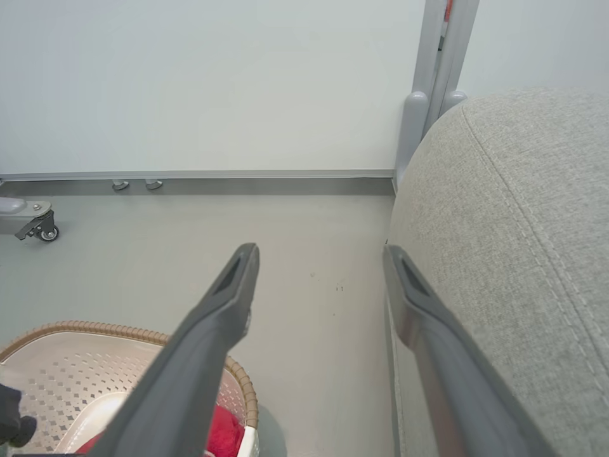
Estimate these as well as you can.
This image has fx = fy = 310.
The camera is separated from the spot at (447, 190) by 23.6 centimeters.
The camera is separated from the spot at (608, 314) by 12.0 centimeters.
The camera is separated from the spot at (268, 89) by 55.0 centimeters.
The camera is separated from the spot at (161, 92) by 56.7 centimeters.
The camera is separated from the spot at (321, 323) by 48.5 centimeters.
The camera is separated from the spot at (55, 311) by 53.4 centimeters.
